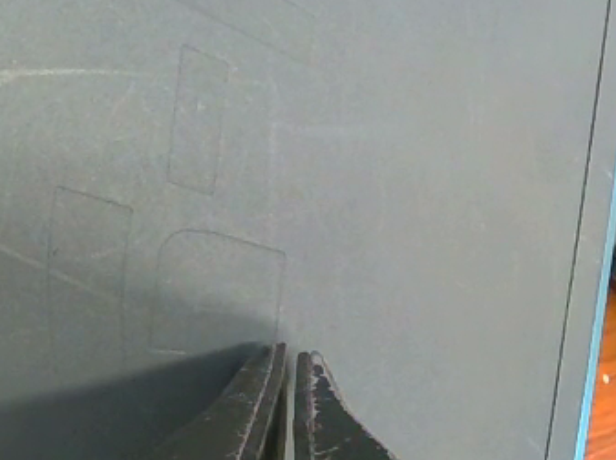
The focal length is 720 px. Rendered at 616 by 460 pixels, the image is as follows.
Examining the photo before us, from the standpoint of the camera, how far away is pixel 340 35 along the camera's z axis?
0.155m

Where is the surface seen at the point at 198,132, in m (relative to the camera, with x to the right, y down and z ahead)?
(-0.021, -0.018, 0.136)

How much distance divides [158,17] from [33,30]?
0.023 meters

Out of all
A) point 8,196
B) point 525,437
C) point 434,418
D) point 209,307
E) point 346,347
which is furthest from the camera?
point 525,437

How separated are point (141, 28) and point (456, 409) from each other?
0.410 ft

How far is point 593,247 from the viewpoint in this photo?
21.8cm

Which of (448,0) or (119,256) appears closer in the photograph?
(119,256)

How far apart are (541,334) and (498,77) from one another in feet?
0.252

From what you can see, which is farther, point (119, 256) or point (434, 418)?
point (434, 418)

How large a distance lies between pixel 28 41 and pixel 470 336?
0.130 m

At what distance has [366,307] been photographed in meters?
0.167

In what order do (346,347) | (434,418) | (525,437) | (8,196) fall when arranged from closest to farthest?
1. (8,196)
2. (346,347)
3. (434,418)
4. (525,437)

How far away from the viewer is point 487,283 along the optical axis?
19.1 centimetres

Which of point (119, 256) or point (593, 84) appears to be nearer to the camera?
point (119, 256)

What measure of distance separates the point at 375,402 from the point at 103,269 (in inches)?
3.06

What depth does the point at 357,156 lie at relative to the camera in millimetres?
161

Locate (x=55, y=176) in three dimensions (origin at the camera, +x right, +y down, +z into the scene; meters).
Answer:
(-0.042, -0.009, 0.121)

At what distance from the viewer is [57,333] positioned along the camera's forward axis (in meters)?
0.123

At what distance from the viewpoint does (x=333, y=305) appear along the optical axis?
0.161m

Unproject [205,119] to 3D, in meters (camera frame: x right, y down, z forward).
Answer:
(-0.019, -0.021, 0.137)

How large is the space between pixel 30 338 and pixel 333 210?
68 mm

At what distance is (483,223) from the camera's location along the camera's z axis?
0.188m

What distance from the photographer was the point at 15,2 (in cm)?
11.5
